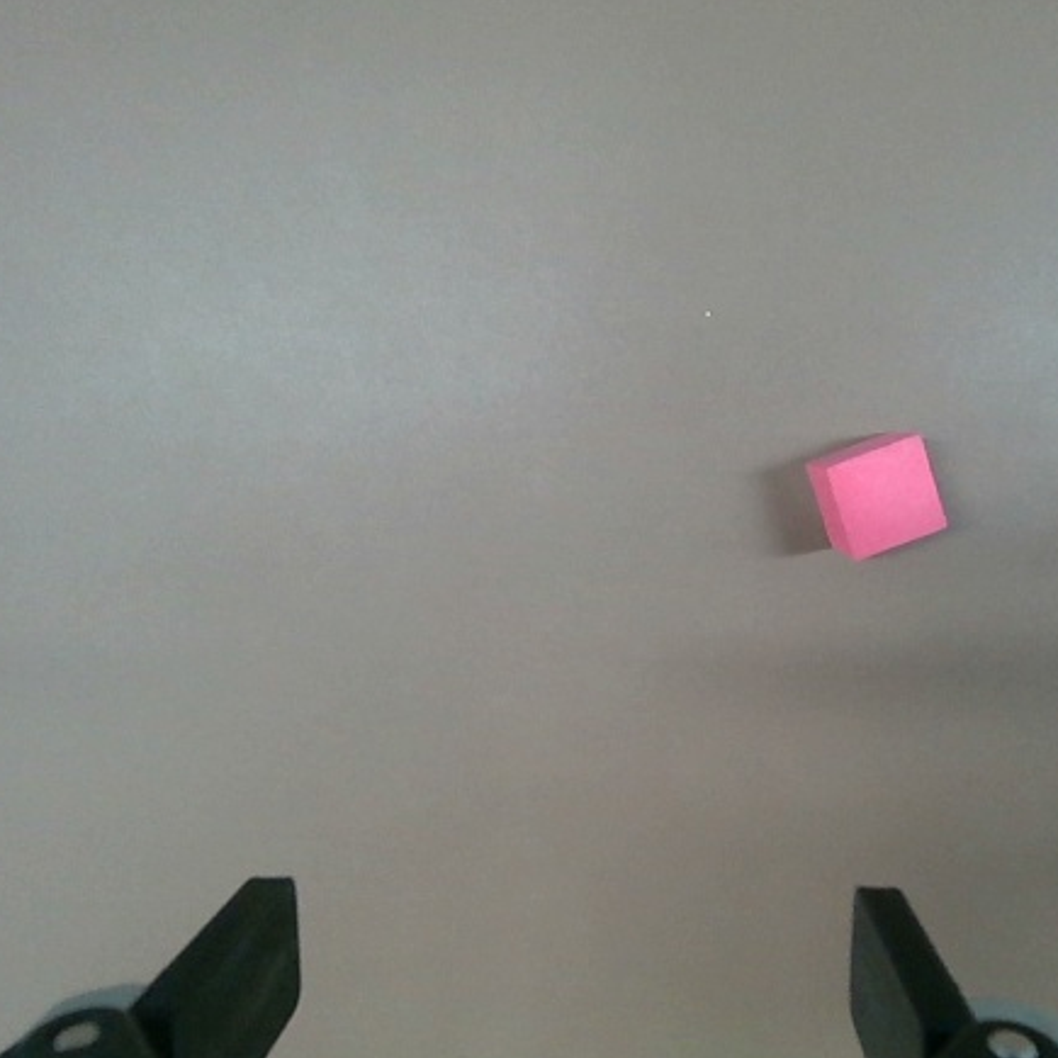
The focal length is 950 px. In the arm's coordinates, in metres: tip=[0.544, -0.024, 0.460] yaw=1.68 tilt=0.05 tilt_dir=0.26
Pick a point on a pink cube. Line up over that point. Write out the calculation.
Pink cube: pixel (879, 499)
Spot straight below the gripper: (615, 585)
Gap right in the picture ≈ 0.159 m
Gap up in the picture ≈ 0.056 m
Picture right, in the arm's axes = (cos(yaw), sin(yaw)) = (cos(1.68), sin(1.68)) = (-0.109, 0.994)
Picture up, in the arm's axes = (-sin(yaw), cos(yaw)) = (-0.994, -0.109)
Move = gap right * picture right + gap up * picture up = 0.159 * (-0.109, 0.994) + 0.056 * (-0.994, -0.109) = (-0.073, 0.152) m
Goal = tip + move = (0.544, -0.024) + (-0.073, 0.152) = (0.471, 0.128) m
Length of the move = sqrt((-0.073)^2 + 0.152^2) = 0.169 m
Lined up before the move (within 0.02 m)? 0.169 >= 0.02, so no
